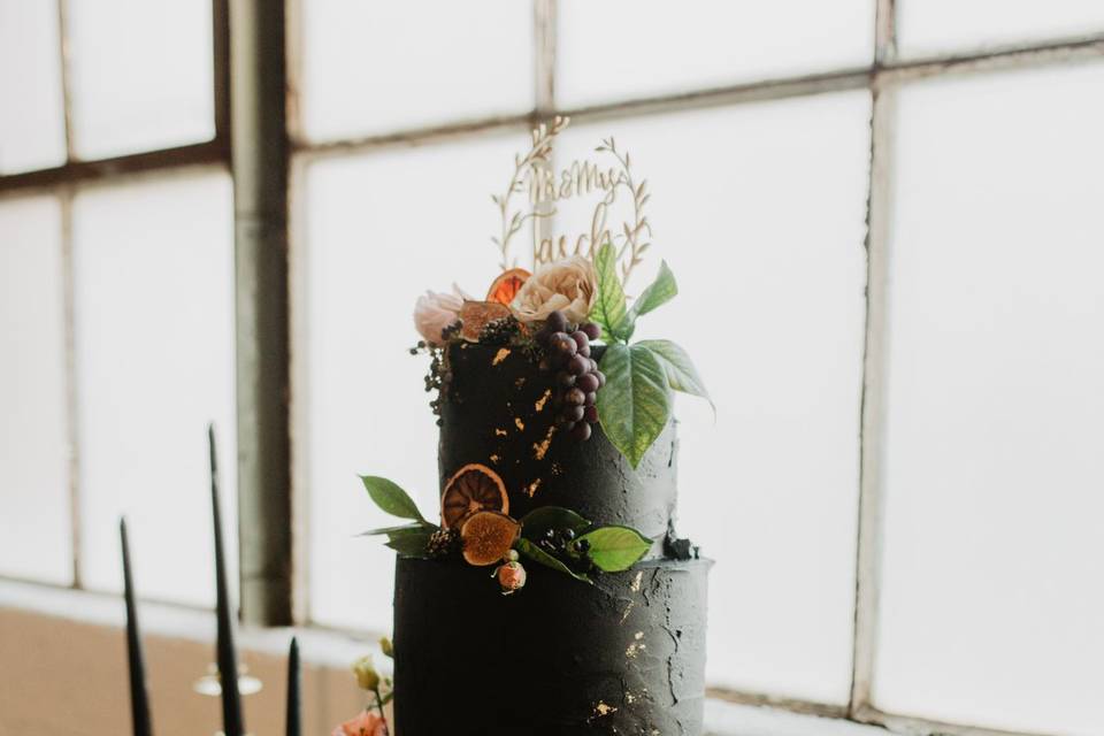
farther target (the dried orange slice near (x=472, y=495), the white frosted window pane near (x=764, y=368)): the white frosted window pane
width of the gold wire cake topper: 10.1 cm
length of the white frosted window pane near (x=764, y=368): 52.8 cm
